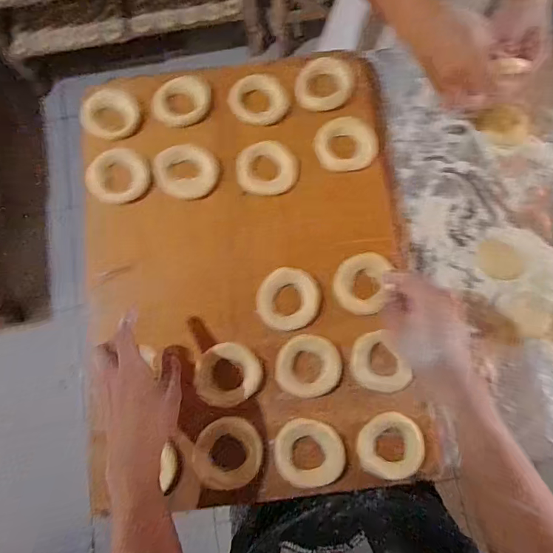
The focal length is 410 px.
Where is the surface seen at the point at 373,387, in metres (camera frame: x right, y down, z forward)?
(0.122, 0.140, 0.516)

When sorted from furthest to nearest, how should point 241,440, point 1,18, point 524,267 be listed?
point 1,18
point 524,267
point 241,440

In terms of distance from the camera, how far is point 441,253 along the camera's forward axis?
597 millimetres

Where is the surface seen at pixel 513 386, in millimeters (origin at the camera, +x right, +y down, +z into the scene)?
(321, 149, 555)

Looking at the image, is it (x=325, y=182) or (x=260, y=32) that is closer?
(x=325, y=182)

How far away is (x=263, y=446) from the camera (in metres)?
0.51

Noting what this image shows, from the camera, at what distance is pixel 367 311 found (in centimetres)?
53.0

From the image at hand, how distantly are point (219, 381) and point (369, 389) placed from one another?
188mm

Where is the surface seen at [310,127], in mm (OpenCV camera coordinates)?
(49, -215, 593)

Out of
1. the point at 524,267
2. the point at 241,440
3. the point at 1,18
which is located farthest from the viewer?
the point at 1,18

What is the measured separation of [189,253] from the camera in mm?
578

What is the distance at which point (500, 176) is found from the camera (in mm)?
624

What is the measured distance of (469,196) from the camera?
0.62 m

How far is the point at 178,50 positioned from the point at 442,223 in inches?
57.38

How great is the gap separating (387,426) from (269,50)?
1601 mm

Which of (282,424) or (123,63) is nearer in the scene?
(282,424)

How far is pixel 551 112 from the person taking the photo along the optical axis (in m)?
0.64

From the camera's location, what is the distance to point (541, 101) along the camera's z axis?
63.1cm

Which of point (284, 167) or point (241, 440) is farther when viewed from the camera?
point (284, 167)

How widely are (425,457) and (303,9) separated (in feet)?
5.39

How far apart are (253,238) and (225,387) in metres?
0.21

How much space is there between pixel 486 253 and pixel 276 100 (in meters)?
0.38

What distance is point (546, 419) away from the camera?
21.34 inches
